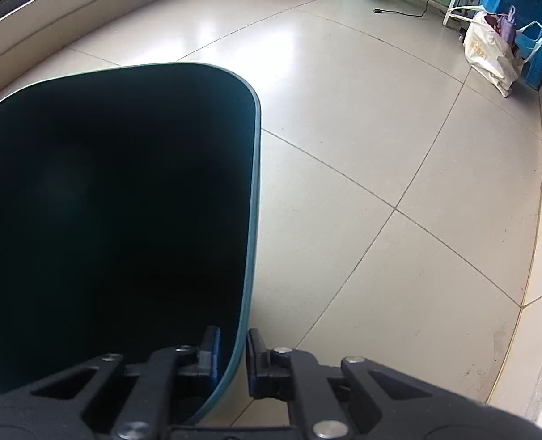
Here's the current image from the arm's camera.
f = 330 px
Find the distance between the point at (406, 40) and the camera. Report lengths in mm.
approximately 880 millimetres

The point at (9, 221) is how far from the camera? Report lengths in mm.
approximately 187 millimetres

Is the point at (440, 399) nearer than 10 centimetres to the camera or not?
yes

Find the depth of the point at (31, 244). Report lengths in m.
approximately 0.209 metres

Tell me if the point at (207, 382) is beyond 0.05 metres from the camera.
yes

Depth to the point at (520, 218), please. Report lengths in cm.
approximately 52.1 centimetres

